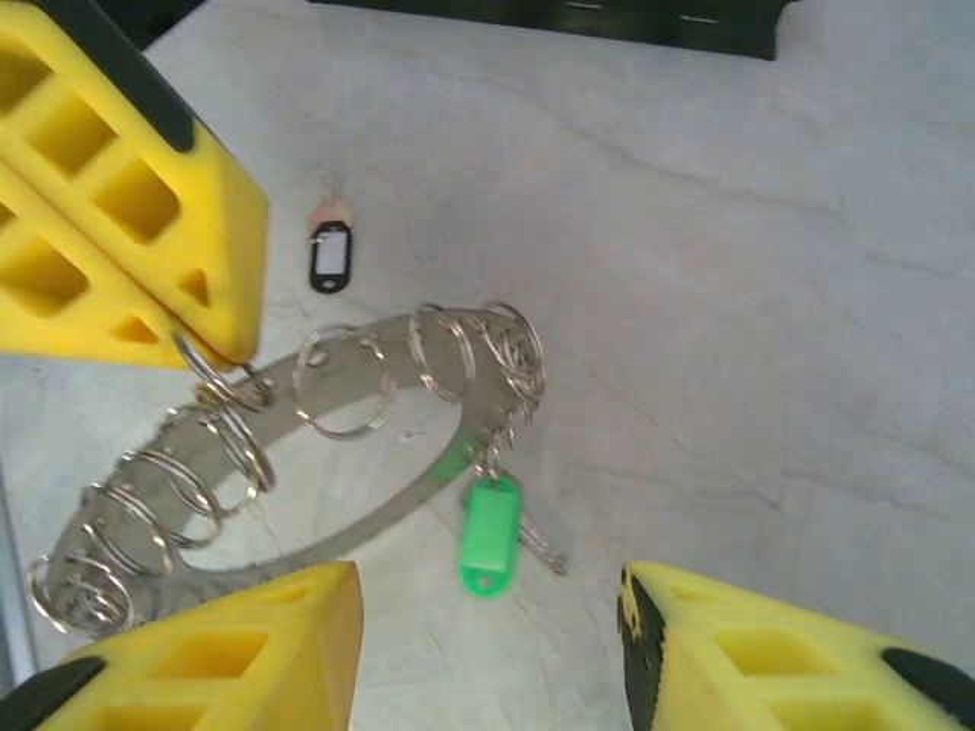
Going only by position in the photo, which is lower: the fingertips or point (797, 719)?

In the photo, point (797, 719) appears lower than the fingertips.

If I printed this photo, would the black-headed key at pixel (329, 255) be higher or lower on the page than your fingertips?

The black-headed key at pixel (329, 255) is higher in the photo.

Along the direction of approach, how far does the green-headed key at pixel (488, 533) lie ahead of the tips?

Looks like 10 cm.

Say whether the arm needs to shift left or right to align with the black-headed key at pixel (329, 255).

left

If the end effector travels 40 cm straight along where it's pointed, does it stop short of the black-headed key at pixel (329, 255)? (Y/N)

N

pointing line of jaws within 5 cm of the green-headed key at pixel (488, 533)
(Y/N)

N

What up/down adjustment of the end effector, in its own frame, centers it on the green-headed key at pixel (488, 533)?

It's 8 cm down.

